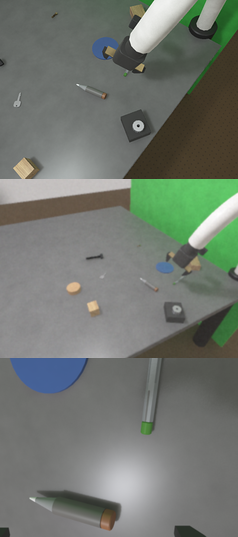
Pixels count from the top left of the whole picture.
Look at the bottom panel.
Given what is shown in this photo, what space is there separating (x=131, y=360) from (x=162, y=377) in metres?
0.029

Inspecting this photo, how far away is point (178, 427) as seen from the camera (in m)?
0.175

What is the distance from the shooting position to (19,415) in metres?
0.221

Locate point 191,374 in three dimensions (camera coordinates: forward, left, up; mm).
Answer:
(164, -54, 55)

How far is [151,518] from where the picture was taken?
200 mm

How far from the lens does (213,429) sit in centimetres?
16.8

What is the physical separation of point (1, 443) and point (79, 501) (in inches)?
4.49

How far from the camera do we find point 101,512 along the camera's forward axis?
199mm

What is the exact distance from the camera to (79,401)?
196 millimetres

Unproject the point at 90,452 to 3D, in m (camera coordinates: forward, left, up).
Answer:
(0.204, 0.027, -0.005)

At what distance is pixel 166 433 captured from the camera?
179 mm

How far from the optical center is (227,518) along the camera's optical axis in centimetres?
17.9

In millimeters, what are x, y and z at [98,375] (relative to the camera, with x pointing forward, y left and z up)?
(185, 18, 64)

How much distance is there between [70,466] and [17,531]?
125mm

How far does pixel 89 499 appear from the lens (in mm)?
216
